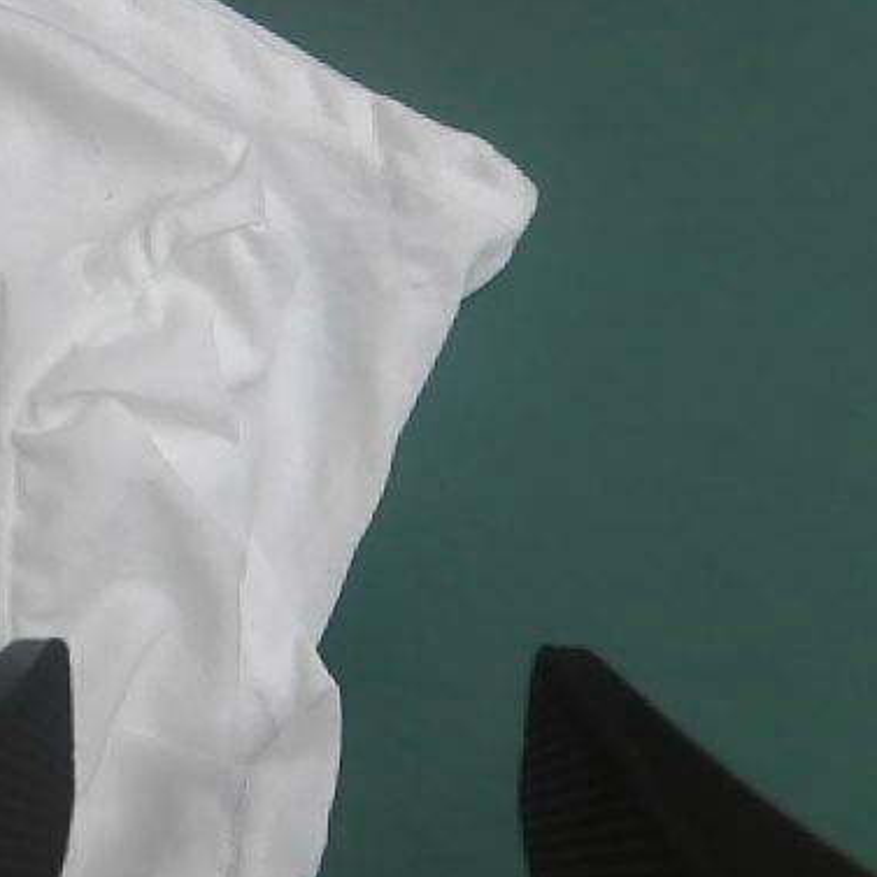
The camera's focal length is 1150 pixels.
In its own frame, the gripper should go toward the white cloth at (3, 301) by three inches left and zero inches up.
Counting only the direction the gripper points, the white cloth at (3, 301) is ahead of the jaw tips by seven inches.
